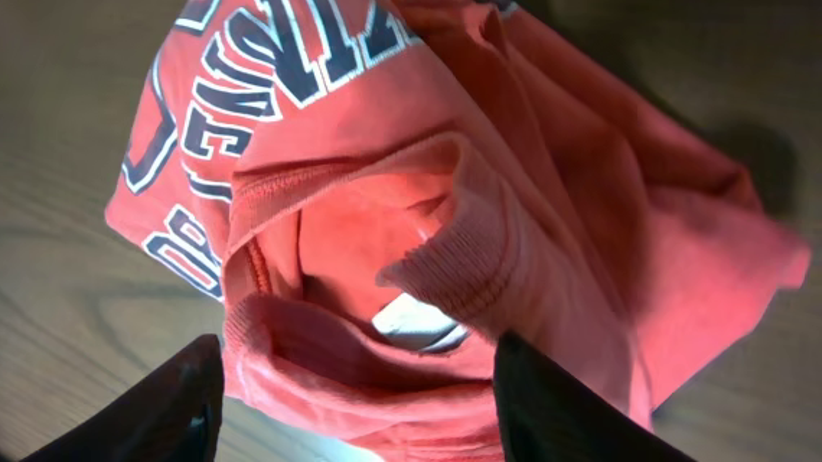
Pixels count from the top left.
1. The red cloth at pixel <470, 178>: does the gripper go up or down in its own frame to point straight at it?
Up.
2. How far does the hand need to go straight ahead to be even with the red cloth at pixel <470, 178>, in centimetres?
3.1 cm.
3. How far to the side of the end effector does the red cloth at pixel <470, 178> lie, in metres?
Right by 0.027 m.
